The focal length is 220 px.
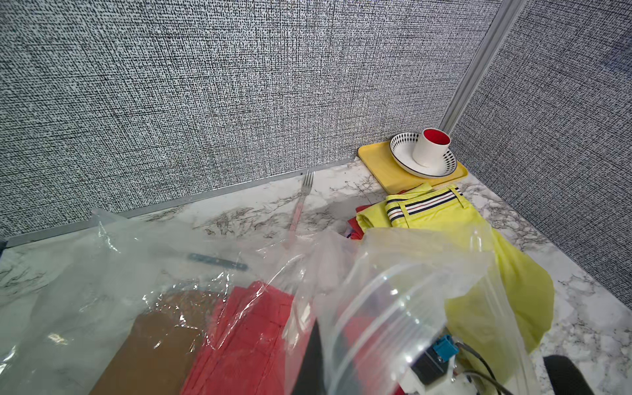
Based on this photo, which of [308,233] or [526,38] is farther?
[526,38]

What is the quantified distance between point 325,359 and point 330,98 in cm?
56.0

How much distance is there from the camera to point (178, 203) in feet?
1.661

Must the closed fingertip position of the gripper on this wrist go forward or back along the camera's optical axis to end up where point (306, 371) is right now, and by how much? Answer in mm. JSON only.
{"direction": "back", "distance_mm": 31}

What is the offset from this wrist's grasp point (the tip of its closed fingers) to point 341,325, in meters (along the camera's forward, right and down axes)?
(0.027, 0.011, 0.014)

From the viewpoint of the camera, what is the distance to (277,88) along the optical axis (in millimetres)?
480

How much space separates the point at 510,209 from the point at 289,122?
63.4 centimetres

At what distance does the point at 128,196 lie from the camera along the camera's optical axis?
18.70 inches

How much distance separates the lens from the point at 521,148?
24.25 inches

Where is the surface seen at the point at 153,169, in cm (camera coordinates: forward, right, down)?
(46.8, -36.0, -6.4)

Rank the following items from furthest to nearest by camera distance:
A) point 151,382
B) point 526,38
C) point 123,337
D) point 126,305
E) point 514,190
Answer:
point 514,190 > point 526,38 > point 126,305 > point 123,337 > point 151,382

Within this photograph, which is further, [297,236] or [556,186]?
[556,186]

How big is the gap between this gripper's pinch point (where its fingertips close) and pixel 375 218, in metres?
0.301

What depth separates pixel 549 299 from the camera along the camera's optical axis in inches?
14.01

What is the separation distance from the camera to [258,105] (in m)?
0.485

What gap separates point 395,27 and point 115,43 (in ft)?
1.743

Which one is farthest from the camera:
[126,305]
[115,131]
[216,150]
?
[216,150]

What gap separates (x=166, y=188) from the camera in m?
0.502

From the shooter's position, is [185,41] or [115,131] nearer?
[185,41]

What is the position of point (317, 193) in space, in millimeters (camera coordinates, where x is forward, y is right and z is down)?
(565, -11, -19)

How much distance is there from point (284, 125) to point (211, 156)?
183mm

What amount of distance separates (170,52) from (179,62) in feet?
0.054

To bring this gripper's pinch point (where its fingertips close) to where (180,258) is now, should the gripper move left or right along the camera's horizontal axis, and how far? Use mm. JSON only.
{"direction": "left", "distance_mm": 268}

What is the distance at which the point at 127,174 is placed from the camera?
1.482ft

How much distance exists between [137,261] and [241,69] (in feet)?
1.277

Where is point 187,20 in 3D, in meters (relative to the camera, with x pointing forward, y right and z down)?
(0.355, -0.217, -0.273)

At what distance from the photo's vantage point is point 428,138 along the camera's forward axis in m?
0.660
